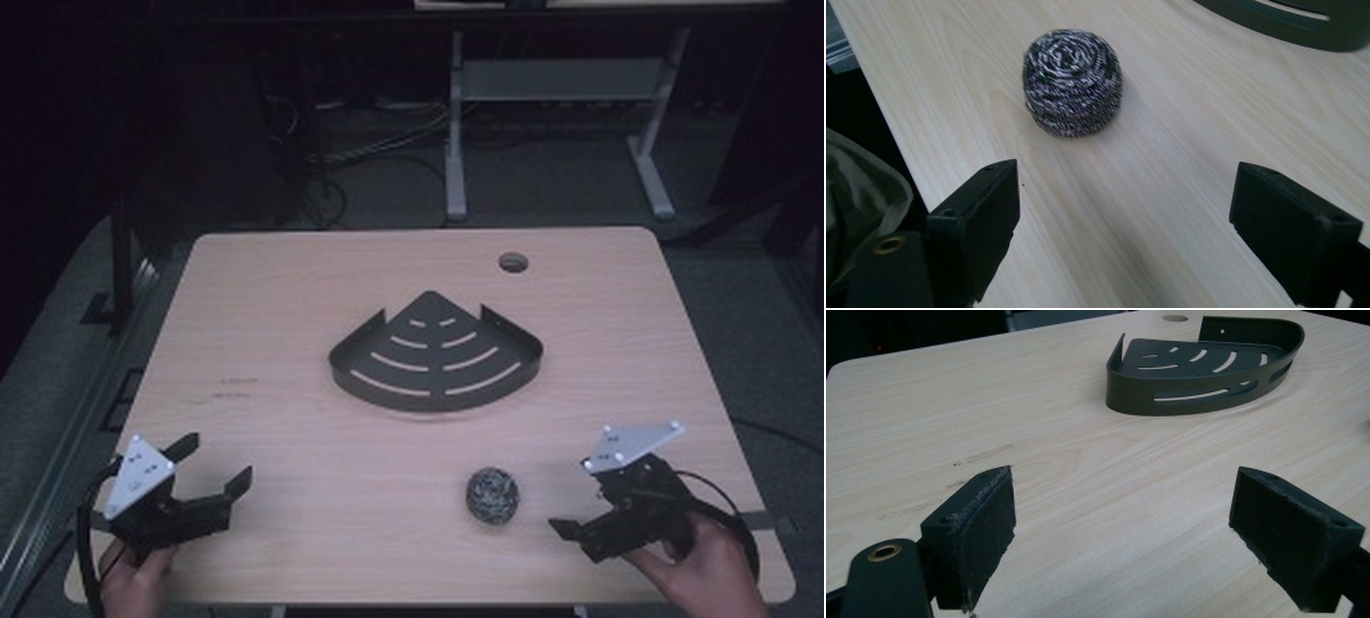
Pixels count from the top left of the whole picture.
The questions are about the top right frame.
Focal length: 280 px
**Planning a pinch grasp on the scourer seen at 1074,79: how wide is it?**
Roughly 55mm.

